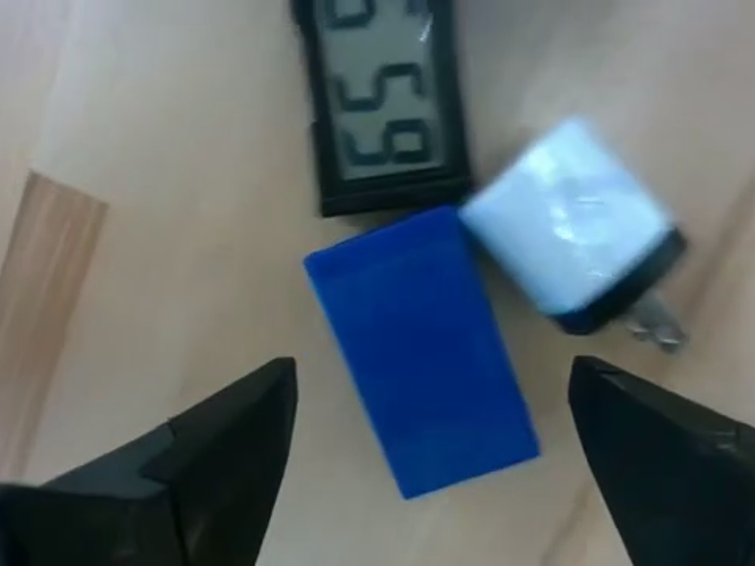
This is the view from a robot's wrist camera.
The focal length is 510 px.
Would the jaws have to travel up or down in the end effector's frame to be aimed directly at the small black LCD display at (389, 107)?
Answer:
It's up.
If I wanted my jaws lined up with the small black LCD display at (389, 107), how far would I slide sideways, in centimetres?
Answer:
Probably 1.0 centimetres to the left.
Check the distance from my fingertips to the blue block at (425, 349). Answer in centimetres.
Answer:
0.6 centimetres from the fingertips.
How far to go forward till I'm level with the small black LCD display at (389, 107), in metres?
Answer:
Still 0.020 metres.
